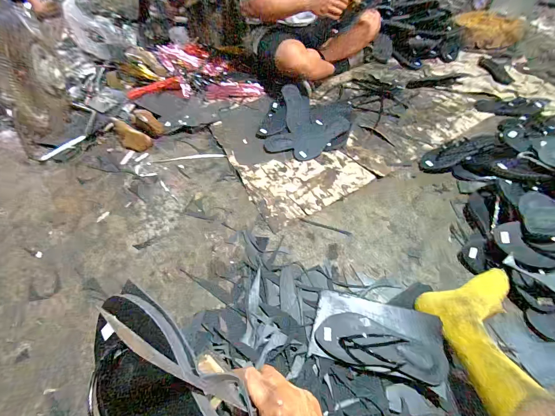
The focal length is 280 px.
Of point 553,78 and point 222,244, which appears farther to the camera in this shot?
point 553,78

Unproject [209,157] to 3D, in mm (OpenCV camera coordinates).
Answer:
(-256, -190, 1052)

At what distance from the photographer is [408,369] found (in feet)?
1.82

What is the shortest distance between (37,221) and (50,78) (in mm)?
548

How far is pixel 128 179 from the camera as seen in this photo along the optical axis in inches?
39.44

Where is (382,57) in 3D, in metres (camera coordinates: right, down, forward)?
(0.527, -0.751, 1.406)

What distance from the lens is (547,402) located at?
0.42 metres

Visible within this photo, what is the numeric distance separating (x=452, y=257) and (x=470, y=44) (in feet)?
4.48

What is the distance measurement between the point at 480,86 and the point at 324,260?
111.7cm

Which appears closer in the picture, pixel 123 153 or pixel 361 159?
pixel 361 159

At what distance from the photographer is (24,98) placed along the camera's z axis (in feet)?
3.19

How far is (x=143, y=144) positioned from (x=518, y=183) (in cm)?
122.8

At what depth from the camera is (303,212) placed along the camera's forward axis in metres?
0.86

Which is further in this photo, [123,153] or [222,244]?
[123,153]

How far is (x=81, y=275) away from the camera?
77.0 cm

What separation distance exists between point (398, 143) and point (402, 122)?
5.46 inches

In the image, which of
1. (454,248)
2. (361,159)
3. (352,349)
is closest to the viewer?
(352,349)

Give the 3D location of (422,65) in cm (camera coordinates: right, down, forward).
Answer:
(71.3, -69.9, 137.9)

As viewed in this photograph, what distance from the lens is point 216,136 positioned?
112.3cm

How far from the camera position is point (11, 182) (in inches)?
39.58

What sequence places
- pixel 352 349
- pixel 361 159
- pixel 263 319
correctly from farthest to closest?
pixel 361 159, pixel 263 319, pixel 352 349

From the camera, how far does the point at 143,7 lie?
190.0 cm

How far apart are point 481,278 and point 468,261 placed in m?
0.12
